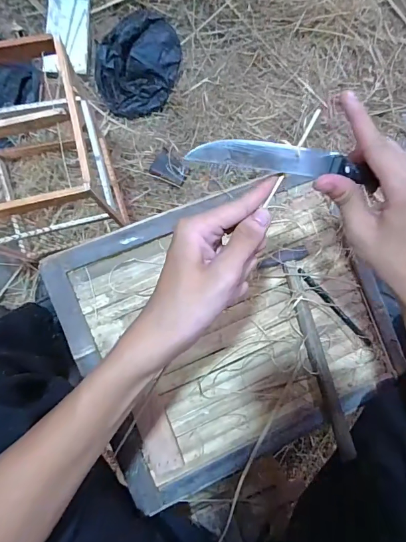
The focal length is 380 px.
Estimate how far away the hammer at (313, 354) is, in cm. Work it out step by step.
Opposite edges: (290, 248), (341, 459)
Physical size parallel to the image plane ≈ 28.6 cm
Apparent size = √((341 − 290)² + (459 − 248)²) = 217 px
Distance from the camera = focal length × physical size ÷ apparent size = 380 × 28.6 ÷ 217 = 50.1 cm
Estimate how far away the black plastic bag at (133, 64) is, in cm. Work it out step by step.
Opposite edges: (139, 9), (139, 117)
Physical size parallel to the image plane ≈ 24.2 cm
Apparent size = 117 − 9 = 108 px
Distance from the camera = focal length × physical size ÷ apparent size = 380 × 24.2 ÷ 108 = 85.1 cm
